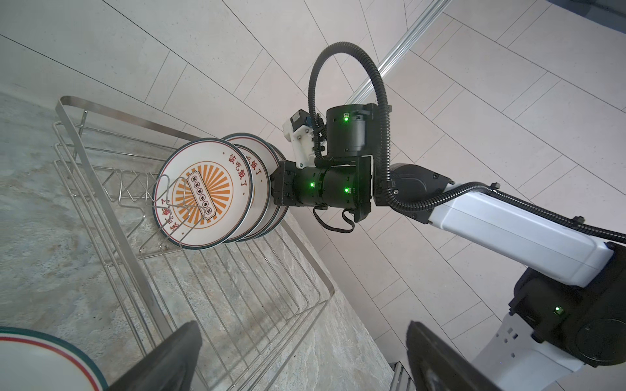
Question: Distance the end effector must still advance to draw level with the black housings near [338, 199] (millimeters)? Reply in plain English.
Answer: The approach depth from the fingertips to the black housings near [338, 199] is about 212 millimetres.

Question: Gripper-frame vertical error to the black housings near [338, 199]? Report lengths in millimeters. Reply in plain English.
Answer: The up/down offset of the black housings near [338, 199] from the tool axis, in the gripper frame, is 38 millimetres down.

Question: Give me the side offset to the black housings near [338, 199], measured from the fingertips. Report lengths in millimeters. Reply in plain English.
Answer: Measured left/right from the fingertips, the black housings near [338, 199] sit 53 millimetres right.

